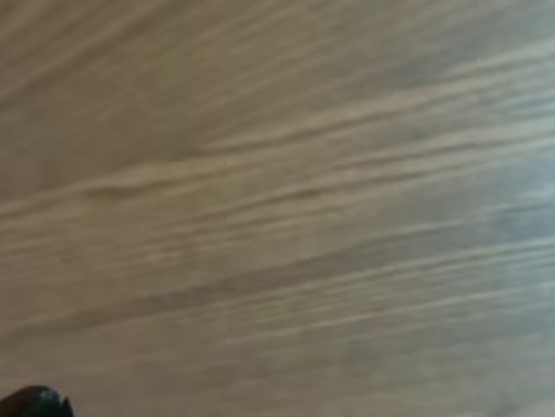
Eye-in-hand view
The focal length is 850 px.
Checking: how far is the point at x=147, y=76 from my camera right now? Roughly 0.494 metres
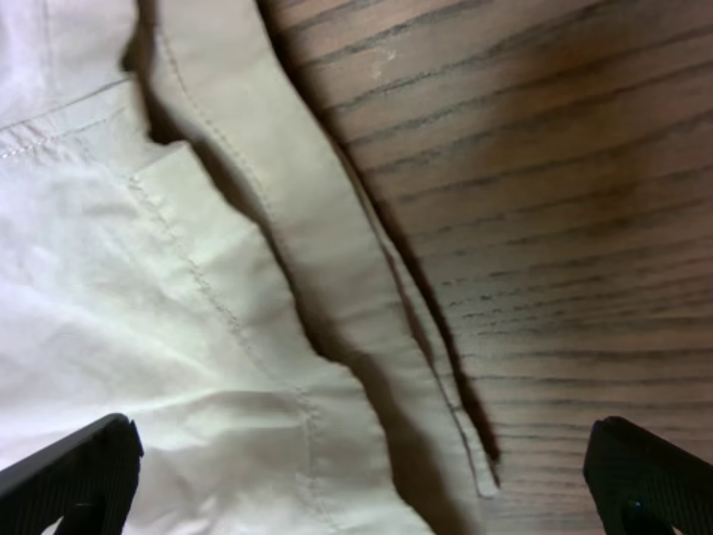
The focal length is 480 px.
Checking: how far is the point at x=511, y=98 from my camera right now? Roughly 0.113 metres
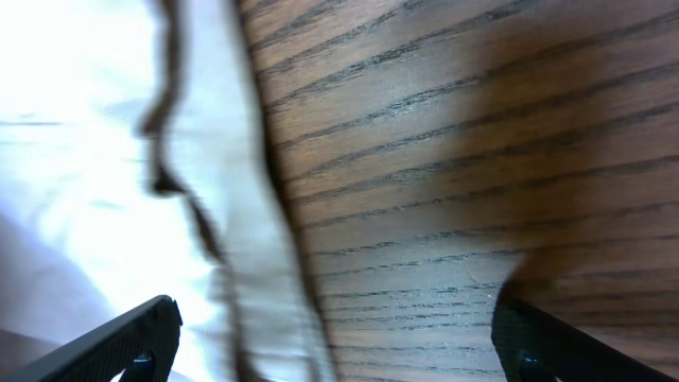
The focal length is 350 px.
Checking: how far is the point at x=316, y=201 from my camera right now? Roughly 0.103 metres
